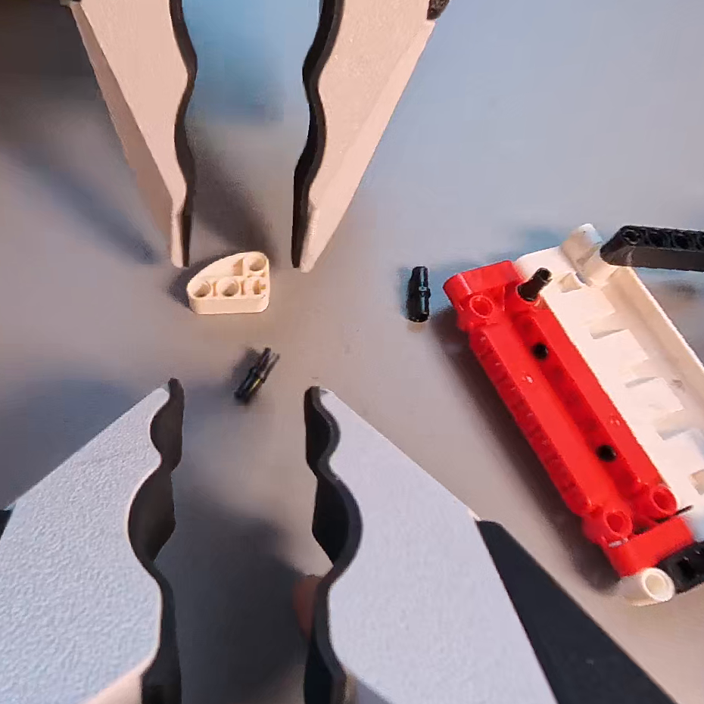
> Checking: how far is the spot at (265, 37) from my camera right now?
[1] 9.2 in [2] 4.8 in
1
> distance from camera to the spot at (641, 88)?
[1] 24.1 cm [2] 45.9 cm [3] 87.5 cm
1
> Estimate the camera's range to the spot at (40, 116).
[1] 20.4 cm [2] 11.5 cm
1
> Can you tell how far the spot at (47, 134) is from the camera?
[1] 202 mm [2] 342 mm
1
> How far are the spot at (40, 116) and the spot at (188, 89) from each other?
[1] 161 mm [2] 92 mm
2
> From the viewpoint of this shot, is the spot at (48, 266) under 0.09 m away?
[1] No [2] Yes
1
